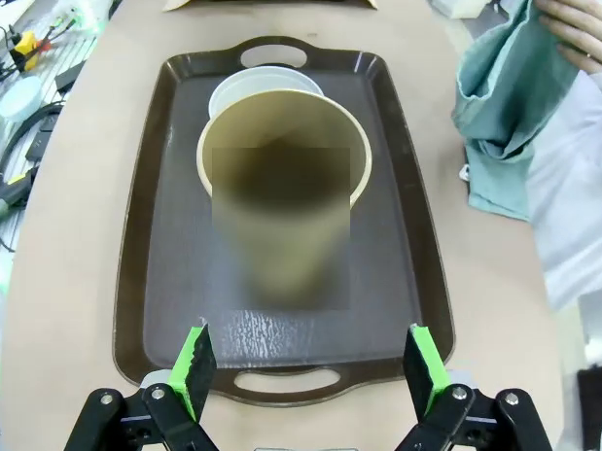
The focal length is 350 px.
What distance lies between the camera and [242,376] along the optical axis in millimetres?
271

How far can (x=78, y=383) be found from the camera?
255 millimetres

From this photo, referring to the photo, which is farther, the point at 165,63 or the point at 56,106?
the point at 56,106

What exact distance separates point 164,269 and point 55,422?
0.624 ft

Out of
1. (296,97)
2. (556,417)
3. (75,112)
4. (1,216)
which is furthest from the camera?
(1,216)

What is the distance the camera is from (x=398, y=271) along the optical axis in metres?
0.318

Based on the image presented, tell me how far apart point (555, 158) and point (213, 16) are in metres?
0.567

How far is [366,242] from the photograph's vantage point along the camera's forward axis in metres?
0.329

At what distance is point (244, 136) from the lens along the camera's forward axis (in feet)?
0.684

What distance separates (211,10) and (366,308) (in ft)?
1.687

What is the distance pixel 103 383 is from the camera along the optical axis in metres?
0.259

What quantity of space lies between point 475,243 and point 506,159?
0.117 m

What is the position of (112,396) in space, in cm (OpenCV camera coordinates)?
(-5.5, 4.9, 8.4)

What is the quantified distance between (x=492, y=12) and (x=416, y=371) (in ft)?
10.759

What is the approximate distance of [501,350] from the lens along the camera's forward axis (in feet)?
0.958

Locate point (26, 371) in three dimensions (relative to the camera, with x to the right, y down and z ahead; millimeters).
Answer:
(-272, 142, 251)

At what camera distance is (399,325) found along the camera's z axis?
0.977 ft

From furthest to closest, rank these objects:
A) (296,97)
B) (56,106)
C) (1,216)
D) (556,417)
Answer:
(56,106) → (1,216) → (556,417) → (296,97)

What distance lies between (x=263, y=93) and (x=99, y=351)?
10.29 inches

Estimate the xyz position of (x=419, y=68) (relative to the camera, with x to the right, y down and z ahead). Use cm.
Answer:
(16.9, -22.6, 45.3)

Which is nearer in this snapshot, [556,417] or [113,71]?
[556,417]

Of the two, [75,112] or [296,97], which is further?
[75,112]

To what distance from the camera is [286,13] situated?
49.6 cm
